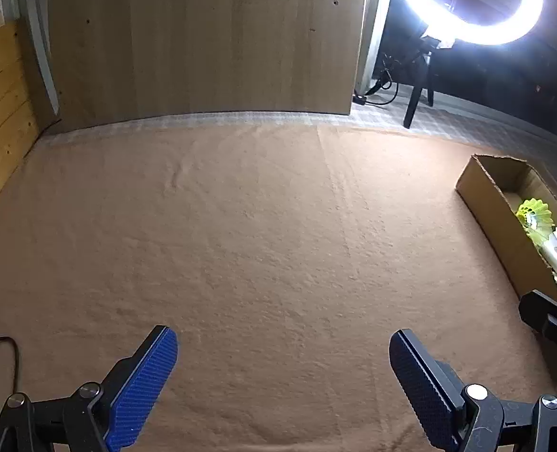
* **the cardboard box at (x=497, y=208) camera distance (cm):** 30.1
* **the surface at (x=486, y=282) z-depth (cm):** 28.0
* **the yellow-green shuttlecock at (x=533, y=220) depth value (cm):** 28.3
